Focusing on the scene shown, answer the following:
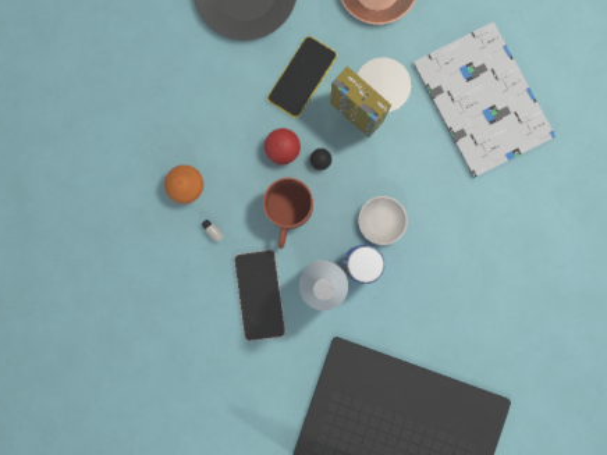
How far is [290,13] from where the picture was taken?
56.18 inches

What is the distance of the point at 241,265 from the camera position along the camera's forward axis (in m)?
1.425

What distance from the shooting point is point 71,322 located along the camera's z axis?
1.436 metres

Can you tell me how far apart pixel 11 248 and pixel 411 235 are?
28.40 inches

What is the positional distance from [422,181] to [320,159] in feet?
0.618

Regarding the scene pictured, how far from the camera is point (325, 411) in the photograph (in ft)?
4.630

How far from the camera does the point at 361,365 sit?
1413 mm

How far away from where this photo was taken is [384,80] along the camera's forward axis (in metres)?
1.435

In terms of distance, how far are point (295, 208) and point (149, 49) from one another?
0.397 metres

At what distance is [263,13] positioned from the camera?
4.733ft

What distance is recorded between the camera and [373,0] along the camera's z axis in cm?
144.0

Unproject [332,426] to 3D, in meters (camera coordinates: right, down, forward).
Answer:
(0.049, 0.344, 1.410)

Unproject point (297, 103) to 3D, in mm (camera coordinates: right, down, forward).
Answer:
(-11, -223, 1432)

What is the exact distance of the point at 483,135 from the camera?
1415 millimetres

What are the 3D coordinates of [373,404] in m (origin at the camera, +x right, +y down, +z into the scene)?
(0.121, 0.305, 1.410)
